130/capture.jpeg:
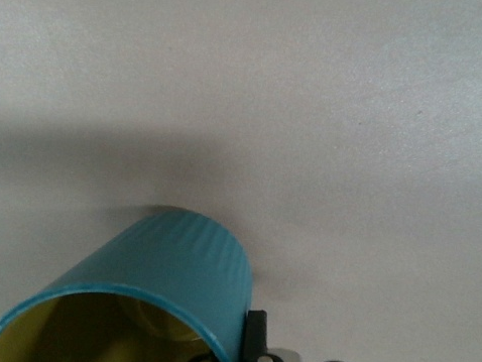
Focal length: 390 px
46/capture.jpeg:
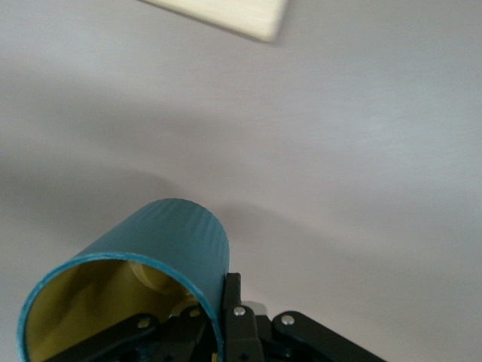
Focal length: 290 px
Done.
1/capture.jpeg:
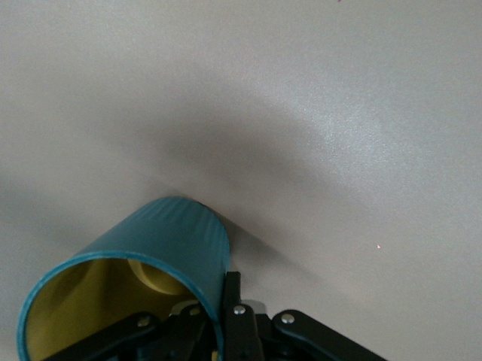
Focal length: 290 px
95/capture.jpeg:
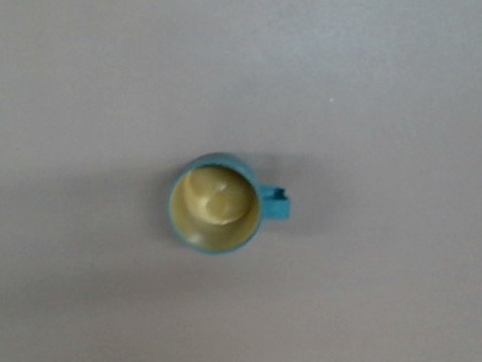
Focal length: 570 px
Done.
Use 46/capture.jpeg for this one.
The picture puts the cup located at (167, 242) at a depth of 5.2 inches.
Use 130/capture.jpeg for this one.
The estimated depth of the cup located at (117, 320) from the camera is 8.0 inches.
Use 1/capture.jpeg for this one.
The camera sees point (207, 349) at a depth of 4.7 inches.
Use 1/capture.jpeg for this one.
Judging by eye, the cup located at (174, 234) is 5.6 inches from the camera.
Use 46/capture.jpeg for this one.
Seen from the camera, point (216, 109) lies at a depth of 10.3 inches.
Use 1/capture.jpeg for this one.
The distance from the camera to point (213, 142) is 7.7 inches.
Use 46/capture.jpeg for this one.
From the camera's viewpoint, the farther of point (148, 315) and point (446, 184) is point (446, 184).
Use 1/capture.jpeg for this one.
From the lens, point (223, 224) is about 8.1 inches away.
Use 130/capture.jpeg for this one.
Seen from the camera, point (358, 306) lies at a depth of 8.8 inches.
